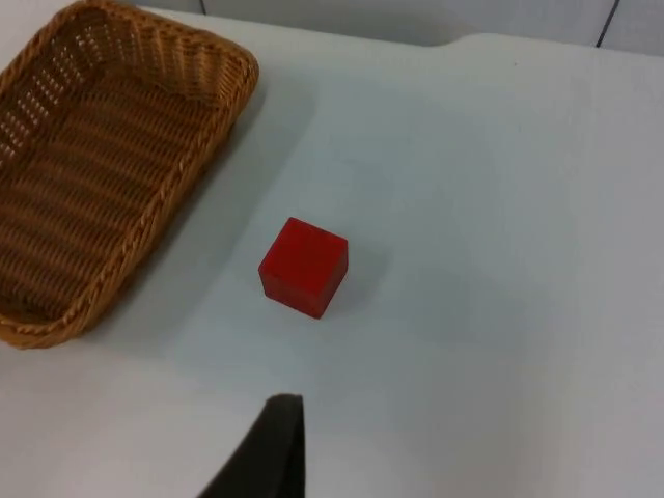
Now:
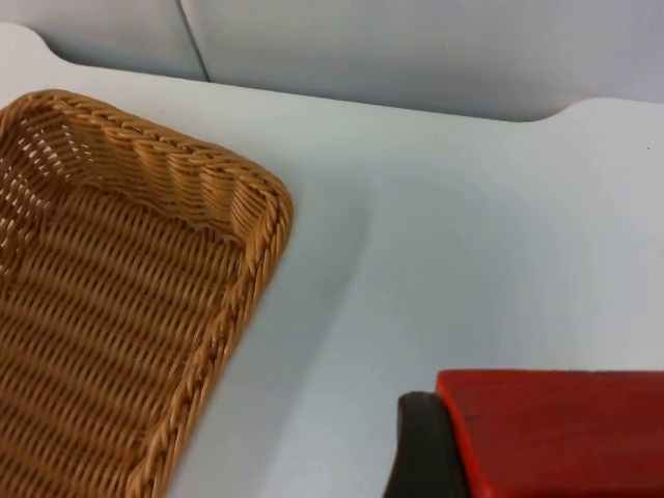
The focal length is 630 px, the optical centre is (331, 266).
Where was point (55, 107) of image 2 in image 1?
[101, 8]
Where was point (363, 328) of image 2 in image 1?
[306, 169]
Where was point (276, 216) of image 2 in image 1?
[247, 73]
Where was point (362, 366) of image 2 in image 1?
[303, 191]
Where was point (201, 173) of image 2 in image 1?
[198, 52]
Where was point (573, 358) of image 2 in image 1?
[449, 189]
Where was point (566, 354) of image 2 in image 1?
[445, 187]
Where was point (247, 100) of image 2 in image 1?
[234, 26]
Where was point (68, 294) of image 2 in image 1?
[98, 137]
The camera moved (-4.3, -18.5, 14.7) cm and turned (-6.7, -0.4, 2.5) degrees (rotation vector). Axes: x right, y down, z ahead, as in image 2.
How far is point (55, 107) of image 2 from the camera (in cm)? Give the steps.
In image 1: (101, 8)
Lens distortion: small
With the camera's turn undone = (101, 8) rotated by (6.7, 0.4, -2.5) degrees = (80, -71)
Shift in y = -71 - 107 = -178 px
Pixels from centre = -71 - 266 = -337 px
Depth = (focal length * move down - pixels from centre * move ahead) / shift = (630 * (-18.5) - (-337) * 14.7) / (-178) = (-11655 - (-4953.9)) / (-178) = -6701.1 / (-178) = 37.6 cm
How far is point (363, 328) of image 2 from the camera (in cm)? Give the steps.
In image 1: (306, 169)
Lens distortion: small
With the camera's turn undone = (306, 169) rotated by (6.7, 0.4, -2.5) degrees = (304, 93)
Shift in y = 93 - 328 = -235 px
Pixels from centre = 93 - 266 = -173 px
Depth = (focal length * move down - pixels from centre * move ahead) / shift = (630 * (-18.5) - (-173) * 14.7) / (-235) = (-11655 - (-2543.1)) / (-235) = -9111.9 / (-235) = 38.8 cm
